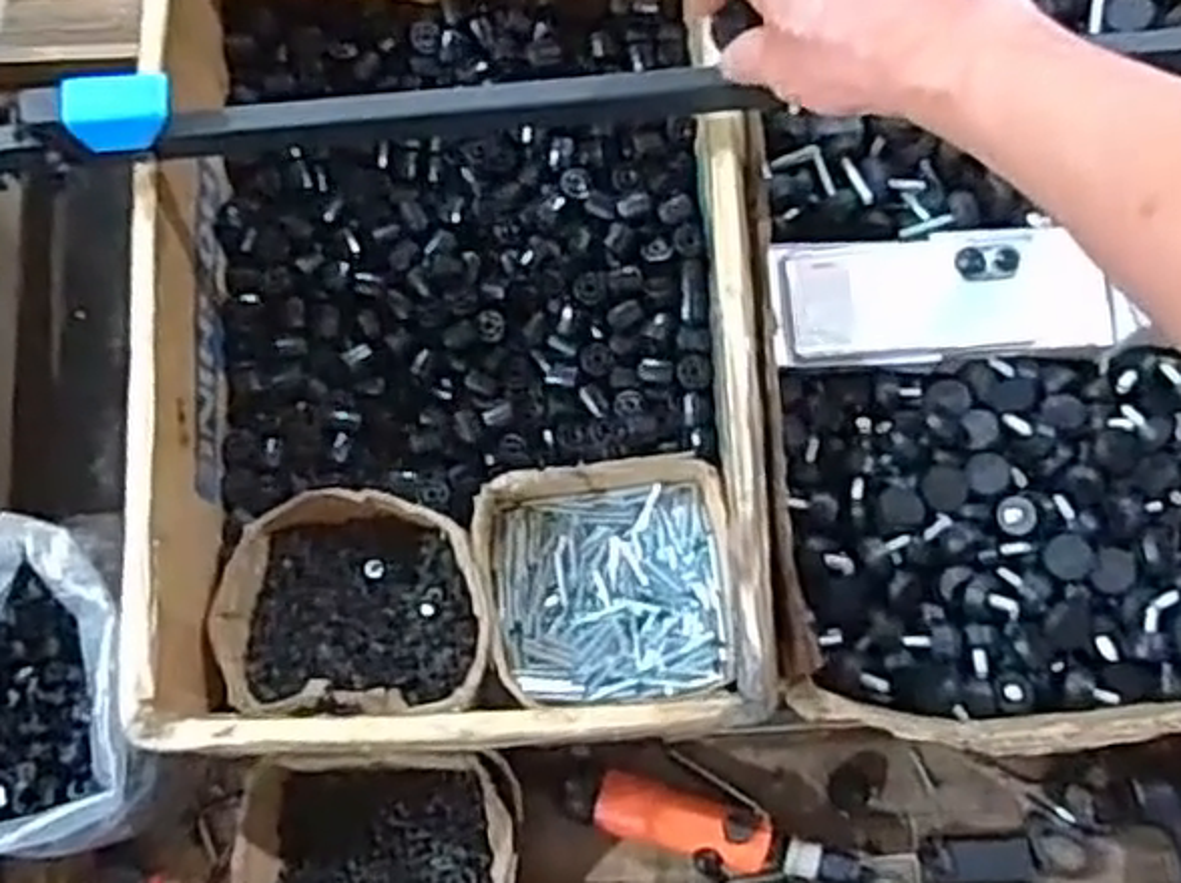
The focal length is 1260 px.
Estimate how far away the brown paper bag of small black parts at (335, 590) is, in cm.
79.3
